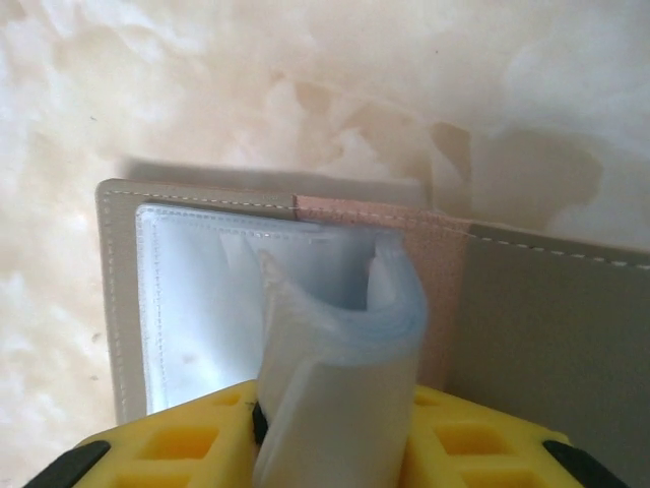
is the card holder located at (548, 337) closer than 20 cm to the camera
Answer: yes
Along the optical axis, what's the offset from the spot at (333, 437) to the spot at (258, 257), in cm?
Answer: 4.2 cm
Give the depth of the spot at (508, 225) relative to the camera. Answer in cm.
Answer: 9.7 cm
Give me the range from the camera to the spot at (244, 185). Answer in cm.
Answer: 11.0 cm
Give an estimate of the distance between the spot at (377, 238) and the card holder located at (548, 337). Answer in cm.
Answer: 4.7 cm
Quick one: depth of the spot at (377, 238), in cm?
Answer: 9.8 cm
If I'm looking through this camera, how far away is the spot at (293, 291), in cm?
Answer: 9.6 cm
